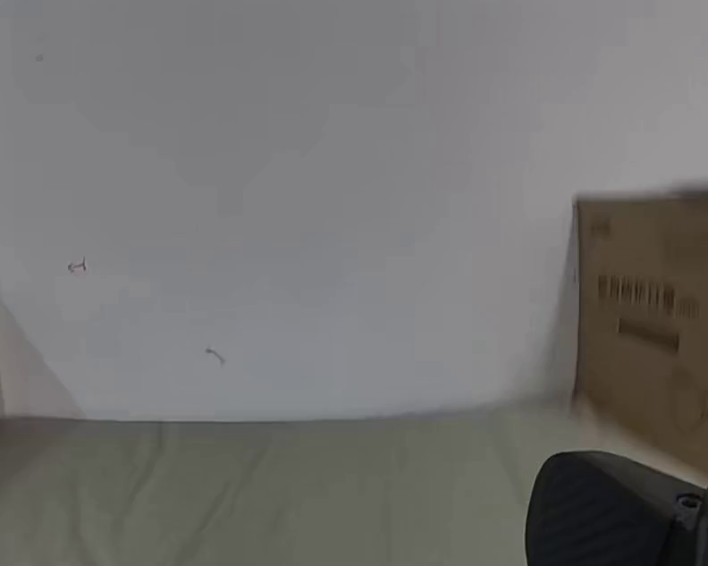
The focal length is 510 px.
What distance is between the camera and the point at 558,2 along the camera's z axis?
1.178 m

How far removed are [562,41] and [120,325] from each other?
4.400ft

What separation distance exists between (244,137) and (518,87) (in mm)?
697

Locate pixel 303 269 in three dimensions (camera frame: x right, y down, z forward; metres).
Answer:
(-0.115, -0.030, 1.167)

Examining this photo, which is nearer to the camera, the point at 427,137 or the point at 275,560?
the point at 275,560

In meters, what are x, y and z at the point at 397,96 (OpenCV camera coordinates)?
(0.113, -0.435, 1.150)

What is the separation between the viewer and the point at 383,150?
1161mm

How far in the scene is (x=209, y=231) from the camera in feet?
3.687

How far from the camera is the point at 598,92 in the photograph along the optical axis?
122.2 cm

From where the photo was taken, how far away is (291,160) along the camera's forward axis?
113.2 centimetres

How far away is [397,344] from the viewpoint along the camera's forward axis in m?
1.220

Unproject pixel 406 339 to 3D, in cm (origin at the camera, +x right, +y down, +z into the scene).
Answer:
(12.7, 13.5, 122.2)

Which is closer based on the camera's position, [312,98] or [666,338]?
[666,338]

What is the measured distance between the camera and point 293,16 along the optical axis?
1089mm

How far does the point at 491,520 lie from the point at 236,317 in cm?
70.8

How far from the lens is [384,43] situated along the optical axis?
3.705 feet

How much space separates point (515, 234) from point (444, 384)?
404 mm

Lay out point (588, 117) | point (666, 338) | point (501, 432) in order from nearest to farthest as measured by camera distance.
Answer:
point (666, 338)
point (501, 432)
point (588, 117)

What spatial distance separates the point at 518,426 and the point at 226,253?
0.772m

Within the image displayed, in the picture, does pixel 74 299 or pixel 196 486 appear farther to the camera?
pixel 74 299

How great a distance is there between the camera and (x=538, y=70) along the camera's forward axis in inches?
46.94

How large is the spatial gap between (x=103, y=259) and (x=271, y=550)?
30.64 inches

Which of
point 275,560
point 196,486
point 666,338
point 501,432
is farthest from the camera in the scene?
point 501,432
